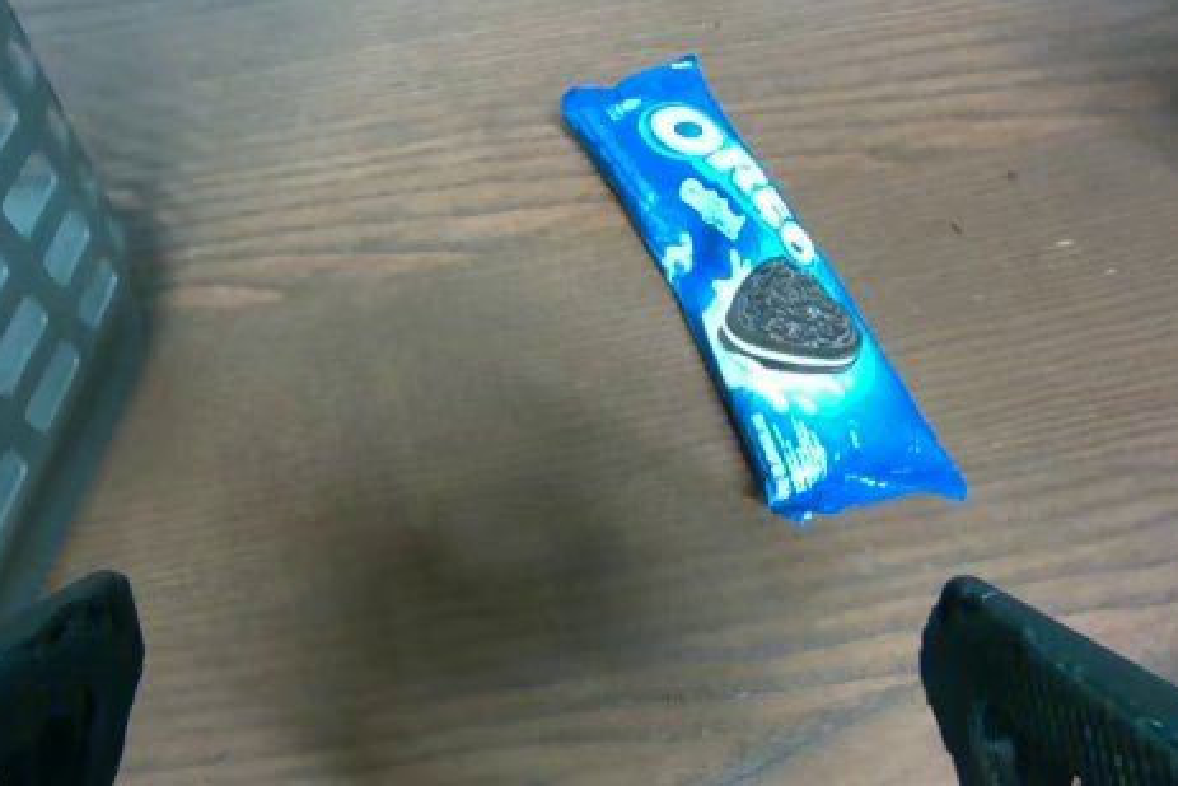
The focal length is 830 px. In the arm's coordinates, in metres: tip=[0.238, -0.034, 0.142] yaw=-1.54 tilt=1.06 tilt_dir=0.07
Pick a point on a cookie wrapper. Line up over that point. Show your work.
Cookie wrapper: at (843, 451)
Going straight down, the gripper lands at: (558, 779)
Offset right in the picture ≈ 0.085 m
Offset up in the picture ≈ 0.082 m
Picture right, in the arm's axes = (cos(yaw), sin(yaw)) = (cos(-1.54), sin(-1.54)) = (0.031, -1.000)
Picture up, in the arm's axes = (-sin(yaw), cos(yaw)) = (1.000, 0.031)
Move = offset right * picture right + offset up * picture up = 0.085 * (0.031, -1.000) + 0.082 * (1.000, 0.031) = (0.085, -0.082) m
Target = tip + move = (0.238, -0.034) + (0.085, -0.082) = (0.323, -0.116) m
Length of the move = sqrt(0.085^2 + (-0.082)^2) = 0.118 m
Lined up before moving (within 0.02 m)? 0.118 >= 0.02, so no
